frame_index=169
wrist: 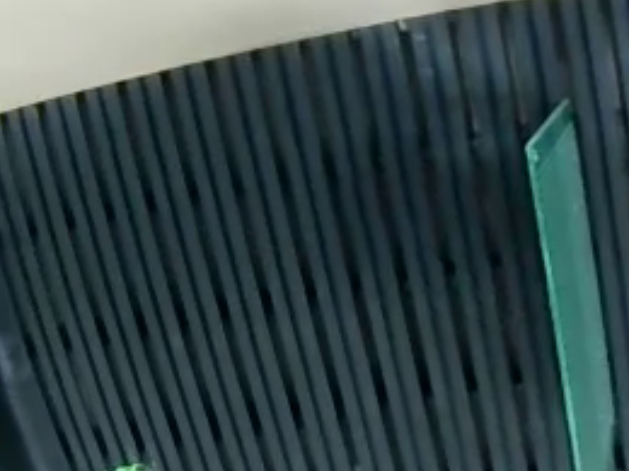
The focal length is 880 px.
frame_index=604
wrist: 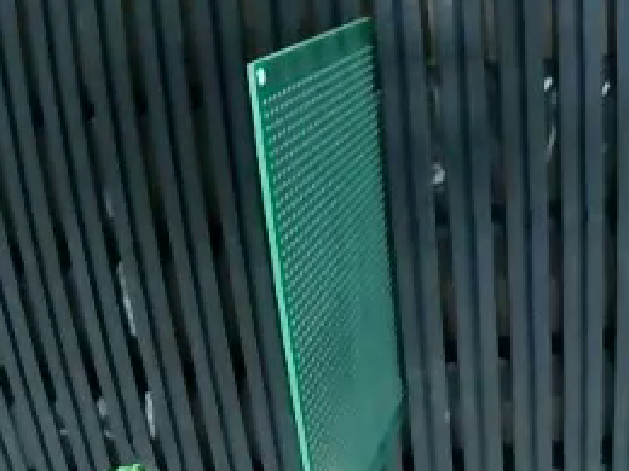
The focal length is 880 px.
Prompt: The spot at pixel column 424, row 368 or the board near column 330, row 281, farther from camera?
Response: spot at pixel column 424, row 368

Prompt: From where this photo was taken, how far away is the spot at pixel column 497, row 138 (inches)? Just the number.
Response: 9.2

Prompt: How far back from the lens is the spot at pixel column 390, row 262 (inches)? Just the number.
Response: 9.7

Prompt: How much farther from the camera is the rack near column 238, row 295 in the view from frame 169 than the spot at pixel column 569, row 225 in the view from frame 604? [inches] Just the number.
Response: 2.6

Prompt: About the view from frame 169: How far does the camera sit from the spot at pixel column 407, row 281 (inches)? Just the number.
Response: 11.6

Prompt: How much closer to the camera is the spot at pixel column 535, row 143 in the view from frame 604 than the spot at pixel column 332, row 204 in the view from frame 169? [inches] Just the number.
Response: 2.2

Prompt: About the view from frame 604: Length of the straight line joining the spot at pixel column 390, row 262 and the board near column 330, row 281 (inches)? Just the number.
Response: 2.0

